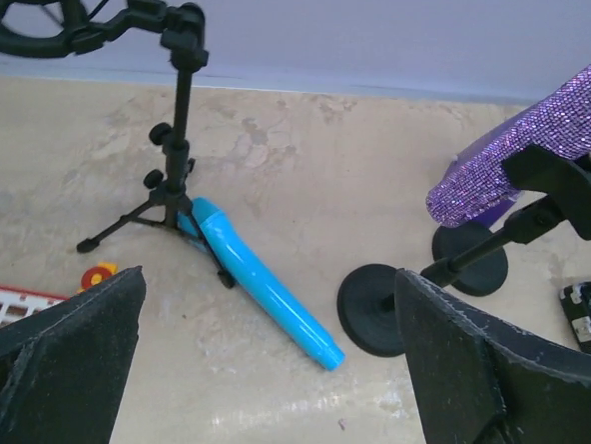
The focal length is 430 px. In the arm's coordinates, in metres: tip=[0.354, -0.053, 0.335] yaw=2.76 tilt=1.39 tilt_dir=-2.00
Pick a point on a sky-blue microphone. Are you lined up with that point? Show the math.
Sky-blue microphone: at (262, 282)
Where the gripper would land, going straight down: (195, 398)
Error right in the picture: about 0.054 m
Error up in the picture: about 0.111 m
Picture right, in the arm's axes = (cos(yaw), sin(yaw)) = (cos(2.76), sin(2.76)) = (-0.928, 0.372)
Picture up, in the arm's axes = (-sin(yaw), cos(yaw)) = (-0.372, -0.928)
Move = error right * picture right + error up * picture up = 0.054 * (-0.928, 0.372) + 0.111 * (-0.372, -0.928) = (-0.091, -0.083) m
Target = tip + move = (0.354, -0.053) + (-0.091, -0.083) = (0.263, -0.136) m
Distance to move = sqrt((-0.091)^2 + (-0.083)^2) = 0.123 m
Lined up (within 0.02 m)? 0.123 >= 0.02, so no
